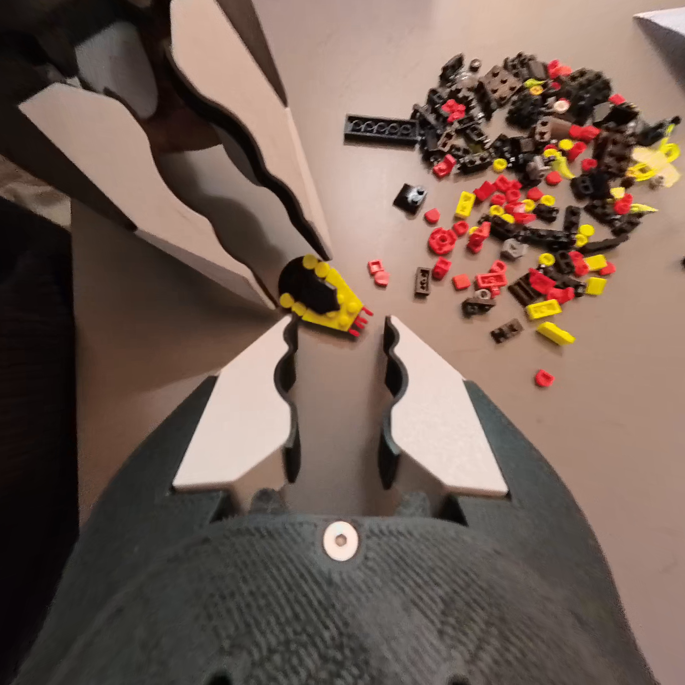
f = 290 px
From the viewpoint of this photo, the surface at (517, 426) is 15.1 cm away.
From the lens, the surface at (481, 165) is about 18.3 cm away.
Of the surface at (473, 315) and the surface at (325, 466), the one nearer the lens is the surface at (325, 466).
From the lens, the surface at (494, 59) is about 21.2 cm away.
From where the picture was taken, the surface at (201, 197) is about 17.7 cm away.
